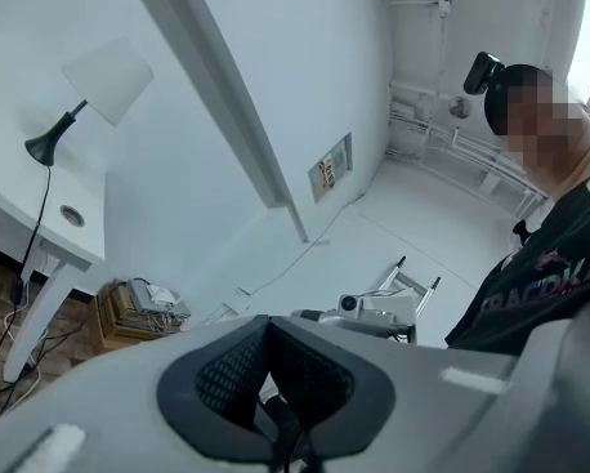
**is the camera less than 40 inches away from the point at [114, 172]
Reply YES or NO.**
YES

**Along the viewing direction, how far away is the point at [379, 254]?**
73.9 inches

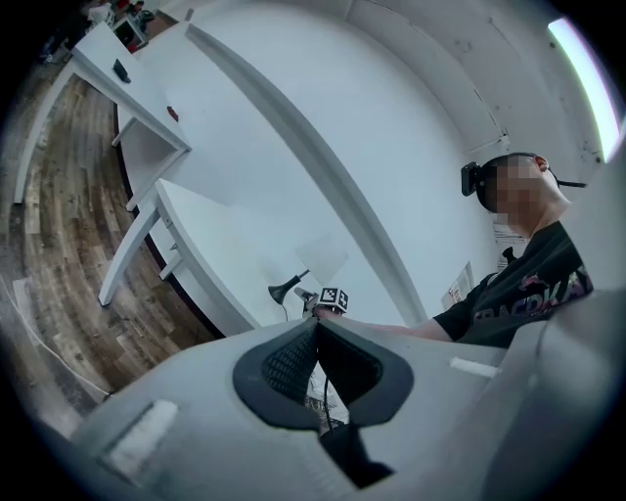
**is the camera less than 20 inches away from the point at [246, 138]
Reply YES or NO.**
NO

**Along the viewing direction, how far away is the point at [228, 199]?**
33.6 inches

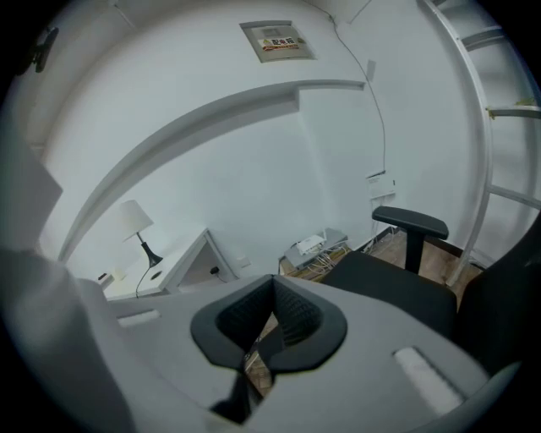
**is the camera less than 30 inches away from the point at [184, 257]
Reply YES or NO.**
YES

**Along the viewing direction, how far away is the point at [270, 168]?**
32.7 inches

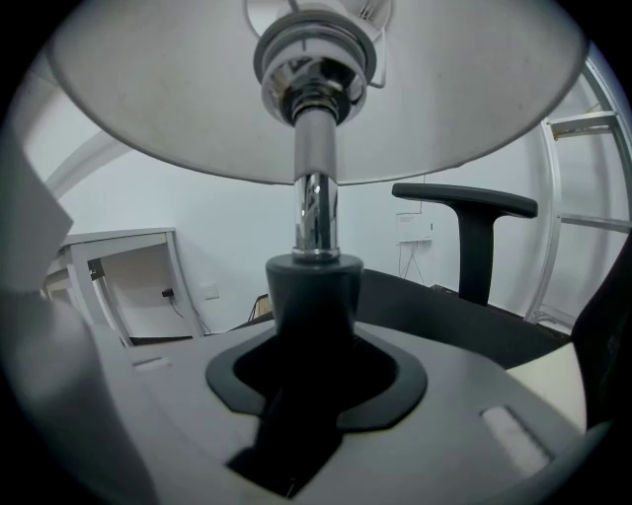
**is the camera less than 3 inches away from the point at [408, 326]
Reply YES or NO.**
NO

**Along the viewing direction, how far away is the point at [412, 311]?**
7.1 inches

